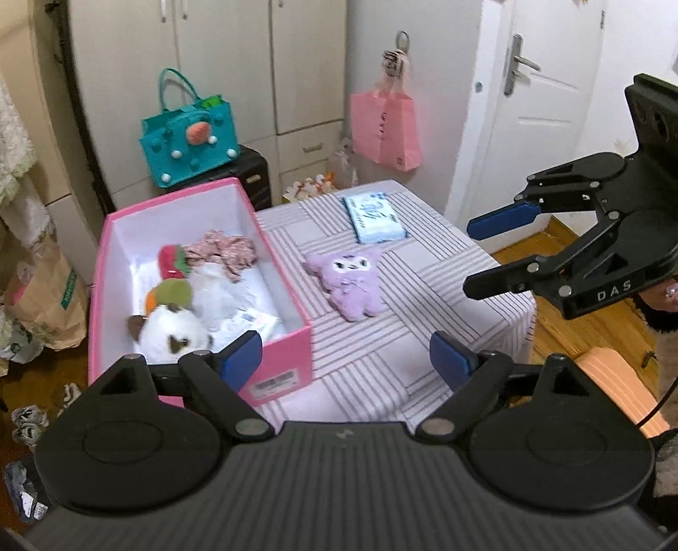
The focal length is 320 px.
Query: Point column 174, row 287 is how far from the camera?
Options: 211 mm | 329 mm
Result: 329 mm
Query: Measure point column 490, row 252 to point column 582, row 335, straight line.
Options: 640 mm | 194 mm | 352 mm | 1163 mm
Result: 640 mm
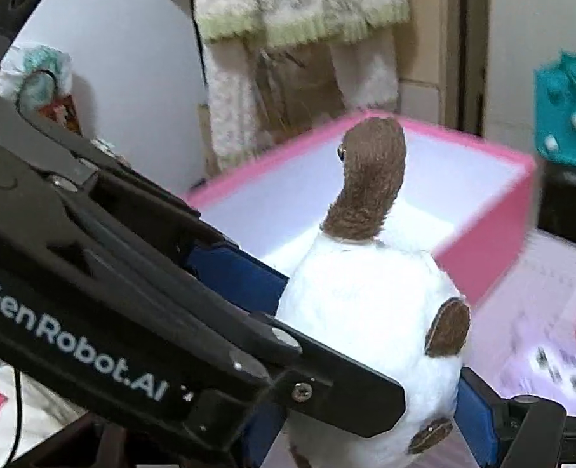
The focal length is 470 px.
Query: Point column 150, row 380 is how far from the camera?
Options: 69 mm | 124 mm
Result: 69 mm
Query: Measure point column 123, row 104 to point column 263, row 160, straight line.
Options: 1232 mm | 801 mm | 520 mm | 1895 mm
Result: 1232 mm
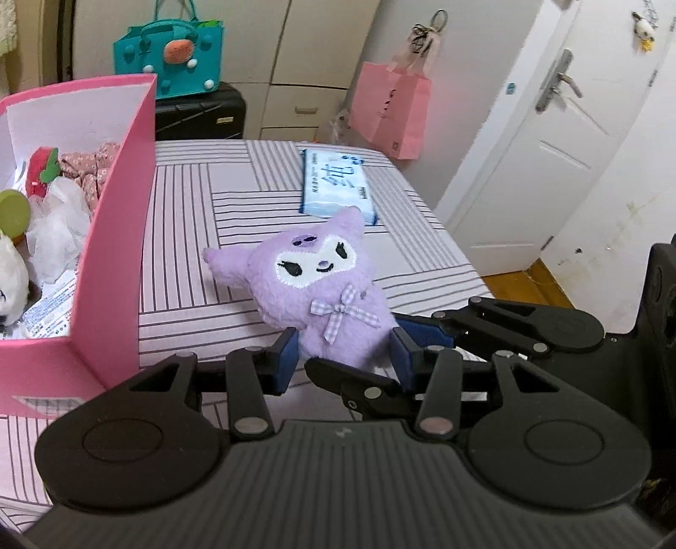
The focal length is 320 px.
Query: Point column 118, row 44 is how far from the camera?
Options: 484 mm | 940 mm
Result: 484 mm
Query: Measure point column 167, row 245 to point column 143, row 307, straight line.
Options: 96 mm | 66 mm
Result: 66 mm
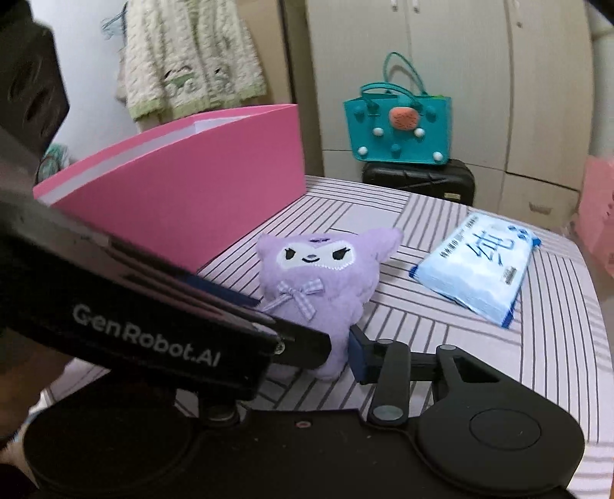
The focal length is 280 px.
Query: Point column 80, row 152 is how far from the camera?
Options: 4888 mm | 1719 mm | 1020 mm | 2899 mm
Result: 1020 mm
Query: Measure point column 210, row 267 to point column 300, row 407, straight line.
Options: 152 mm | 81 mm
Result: 152 mm
